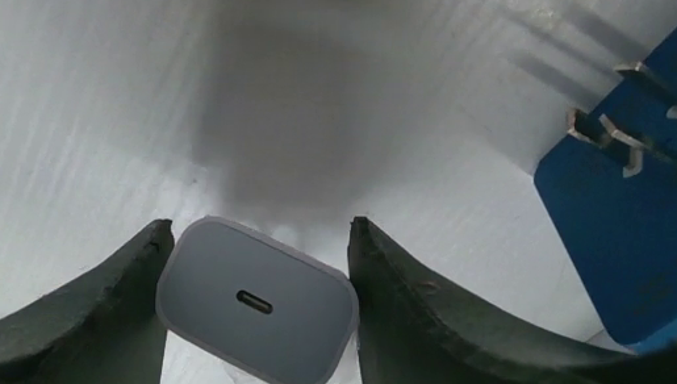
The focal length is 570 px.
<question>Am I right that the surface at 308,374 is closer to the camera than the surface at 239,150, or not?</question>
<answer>Yes</answer>
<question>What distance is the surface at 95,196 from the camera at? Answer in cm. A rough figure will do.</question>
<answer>16 centimetres</answer>
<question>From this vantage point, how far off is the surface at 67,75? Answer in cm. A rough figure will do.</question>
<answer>14 centimetres</answer>
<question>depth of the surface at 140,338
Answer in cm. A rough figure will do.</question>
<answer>10 centimetres</answer>
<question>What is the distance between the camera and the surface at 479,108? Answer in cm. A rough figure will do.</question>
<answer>15 centimetres</answer>
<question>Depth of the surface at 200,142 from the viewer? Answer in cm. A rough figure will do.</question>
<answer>15 centimetres</answer>
